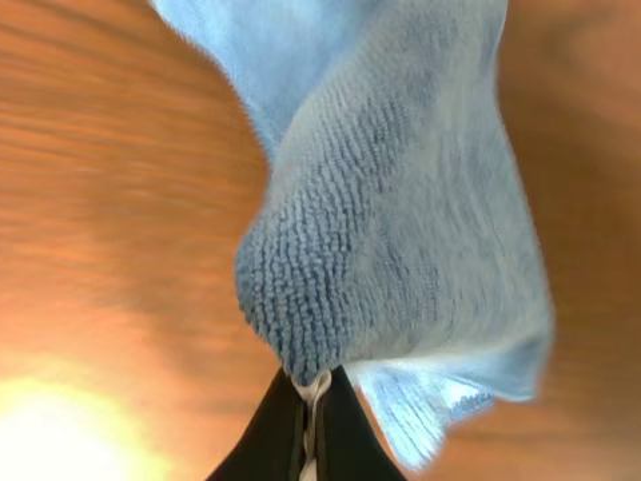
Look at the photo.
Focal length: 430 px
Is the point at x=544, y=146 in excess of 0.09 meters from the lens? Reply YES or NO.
YES
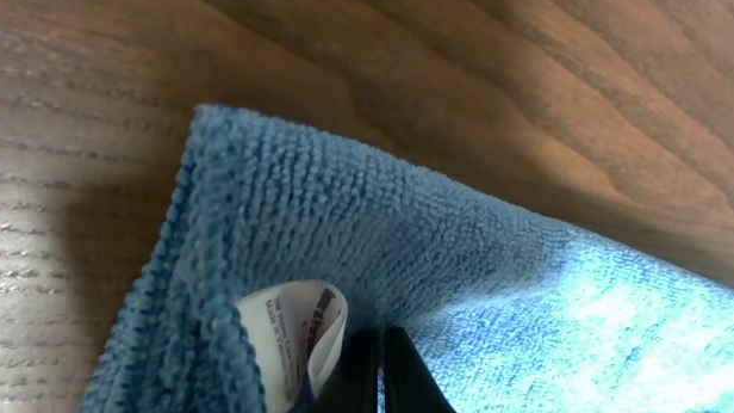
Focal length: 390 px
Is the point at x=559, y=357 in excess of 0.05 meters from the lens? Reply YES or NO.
YES
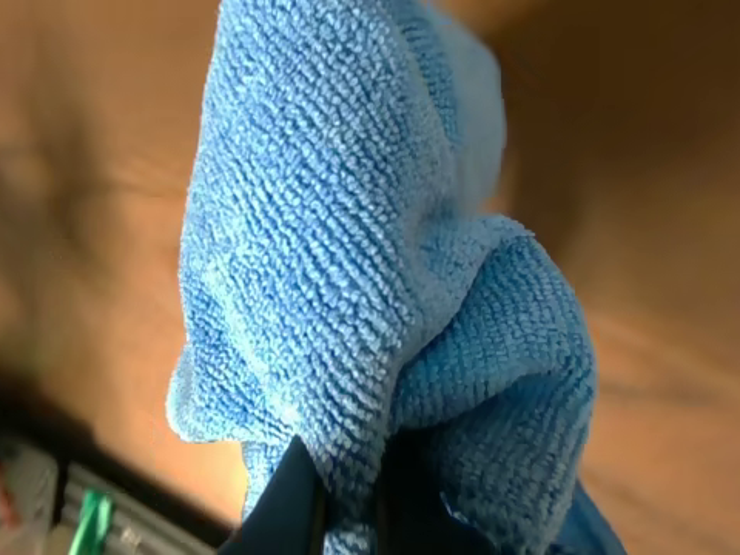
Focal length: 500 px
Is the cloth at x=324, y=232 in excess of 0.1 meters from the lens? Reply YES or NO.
NO
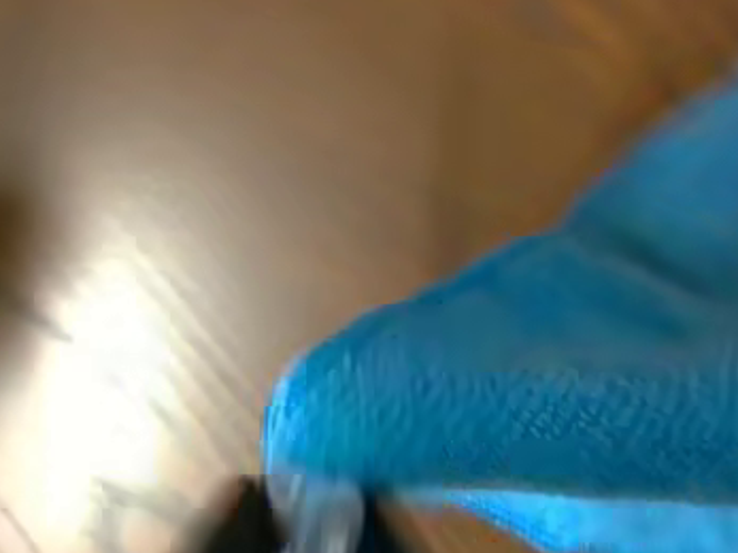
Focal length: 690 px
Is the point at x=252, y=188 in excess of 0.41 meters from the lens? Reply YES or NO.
NO
